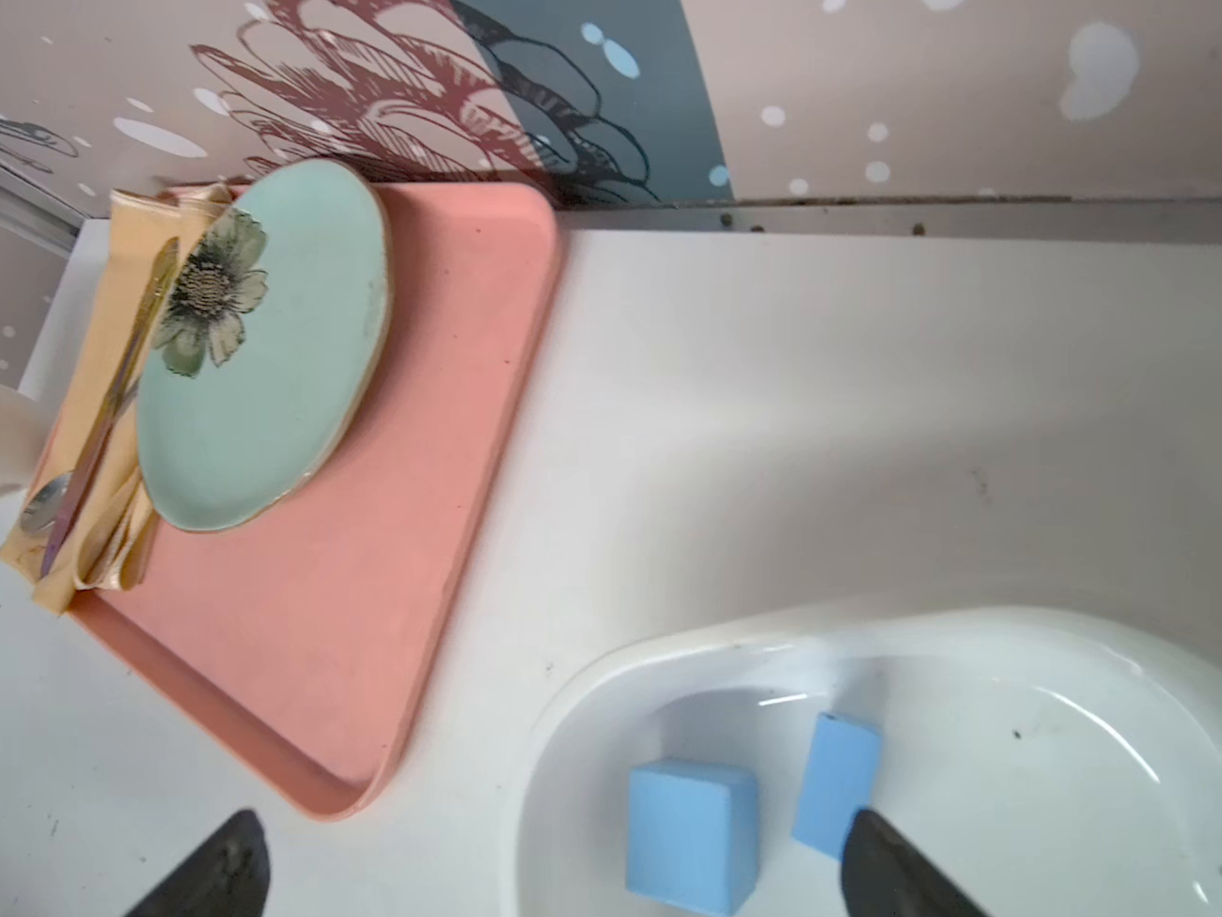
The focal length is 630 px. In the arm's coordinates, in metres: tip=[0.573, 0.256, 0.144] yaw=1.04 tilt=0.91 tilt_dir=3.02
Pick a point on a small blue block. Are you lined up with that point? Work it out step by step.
Small blue block: at (844, 744)
Going straight down, the gripper lands at: (710, 793)
Gap right in the image ~ 0.035 m
Gap up in the image ~ 0.012 m
Image right, in the arm's axes = (cos(yaw), sin(yaw)) = (cos(1.04), sin(1.04)) = (0.506, 0.862)
Image up, in the arm's axes = (-sin(yaw), cos(yaw)) = (-0.862, 0.506)
Move = gap right * image right + gap up * image up = 0.035 * (0.506, 0.862) + 0.012 * (-0.862, 0.506) = (0.007, 0.036) m
Target = tip + move = (0.573, 0.256) + (0.007, 0.036) = (0.580, 0.292) m
Distance to move = sqrt(0.007**2 + 0.036**2) = 0.037 m
Lined up (within 0.02 m)? 0.037 >= 0.02, so no
